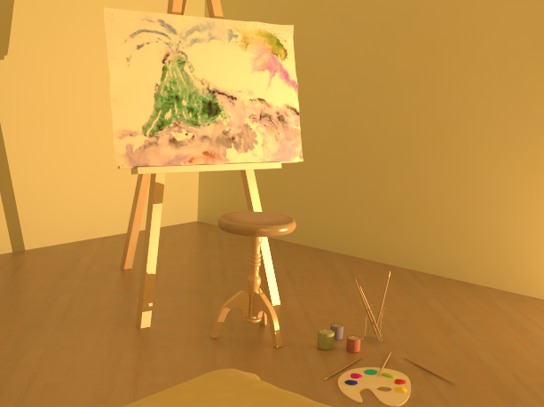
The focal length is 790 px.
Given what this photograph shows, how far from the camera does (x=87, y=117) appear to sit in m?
5.20

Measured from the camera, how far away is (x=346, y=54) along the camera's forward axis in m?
5.11

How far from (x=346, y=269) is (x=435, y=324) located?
107cm

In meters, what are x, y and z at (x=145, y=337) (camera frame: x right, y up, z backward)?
(-0.56, -0.60, -3.54)

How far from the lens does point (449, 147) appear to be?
470 cm

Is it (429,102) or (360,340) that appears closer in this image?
(360,340)

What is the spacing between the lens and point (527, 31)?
4323mm

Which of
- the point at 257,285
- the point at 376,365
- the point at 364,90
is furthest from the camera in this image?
the point at 364,90

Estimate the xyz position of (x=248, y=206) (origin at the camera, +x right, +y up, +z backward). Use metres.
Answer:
(-0.12, -0.01, -4.05)

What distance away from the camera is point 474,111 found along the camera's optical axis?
15.0ft

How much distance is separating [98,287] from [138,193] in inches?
22.2

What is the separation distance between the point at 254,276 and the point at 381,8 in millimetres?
2198

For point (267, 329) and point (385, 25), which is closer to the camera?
point (267, 329)

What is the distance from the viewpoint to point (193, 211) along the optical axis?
6.09 metres

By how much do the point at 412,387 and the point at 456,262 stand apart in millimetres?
1776

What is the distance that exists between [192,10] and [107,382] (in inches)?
136

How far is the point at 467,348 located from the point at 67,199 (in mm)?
2832

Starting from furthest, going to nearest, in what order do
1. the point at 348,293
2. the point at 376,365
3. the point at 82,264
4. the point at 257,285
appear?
the point at 82,264 → the point at 348,293 → the point at 257,285 → the point at 376,365

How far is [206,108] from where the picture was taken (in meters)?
3.81

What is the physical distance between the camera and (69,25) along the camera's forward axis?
4.99 m

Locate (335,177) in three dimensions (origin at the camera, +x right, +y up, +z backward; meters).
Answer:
(0.42, 0.17, -5.27)

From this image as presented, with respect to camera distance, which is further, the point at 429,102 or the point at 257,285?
the point at 429,102

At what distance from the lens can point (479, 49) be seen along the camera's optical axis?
451cm
